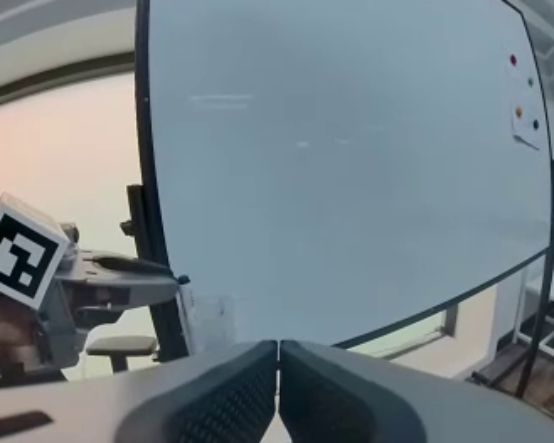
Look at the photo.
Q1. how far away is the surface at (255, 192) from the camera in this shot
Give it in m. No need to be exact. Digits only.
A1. 0.37

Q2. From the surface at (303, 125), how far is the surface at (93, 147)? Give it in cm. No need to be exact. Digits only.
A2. 110

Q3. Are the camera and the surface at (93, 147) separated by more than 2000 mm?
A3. No.

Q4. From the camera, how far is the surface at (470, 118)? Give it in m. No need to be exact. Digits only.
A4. 0.49

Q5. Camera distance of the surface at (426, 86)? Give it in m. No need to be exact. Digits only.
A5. 0.44

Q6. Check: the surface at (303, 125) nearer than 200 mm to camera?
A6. No.

